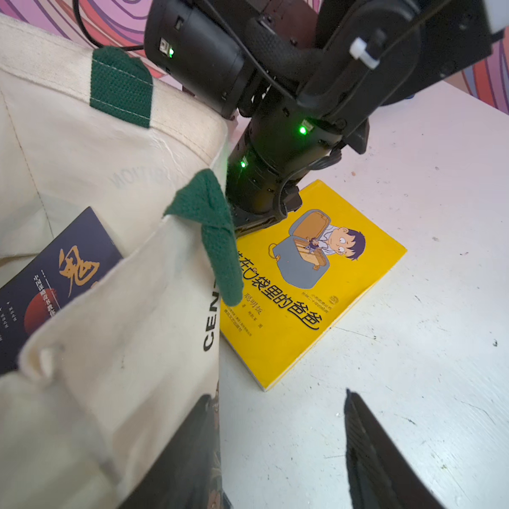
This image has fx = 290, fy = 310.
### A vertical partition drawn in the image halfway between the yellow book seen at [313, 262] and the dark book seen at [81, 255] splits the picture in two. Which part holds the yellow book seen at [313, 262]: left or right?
Right.

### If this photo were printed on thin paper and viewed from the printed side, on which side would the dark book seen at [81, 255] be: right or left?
Left.

